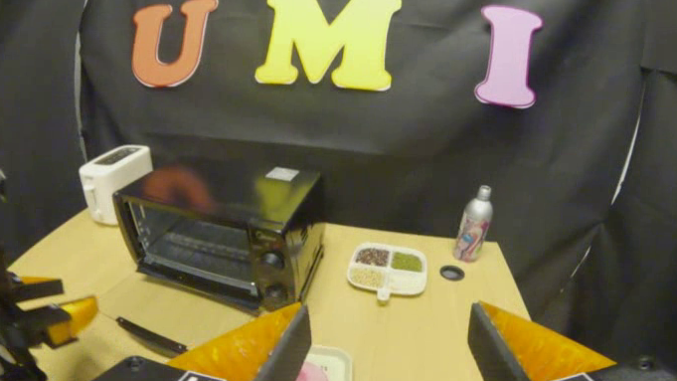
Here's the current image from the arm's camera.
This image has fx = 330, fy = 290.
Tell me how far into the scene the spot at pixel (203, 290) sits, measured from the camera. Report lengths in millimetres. 512 mm.
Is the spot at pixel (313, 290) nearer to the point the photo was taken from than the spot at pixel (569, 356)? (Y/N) N.
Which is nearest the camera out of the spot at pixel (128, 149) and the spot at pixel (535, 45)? The spot at pixel (535, 45).
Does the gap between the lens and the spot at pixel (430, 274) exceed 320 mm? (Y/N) Y.
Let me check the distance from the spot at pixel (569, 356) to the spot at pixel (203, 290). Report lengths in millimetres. 561 mm.
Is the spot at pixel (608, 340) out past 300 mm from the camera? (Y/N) Y.
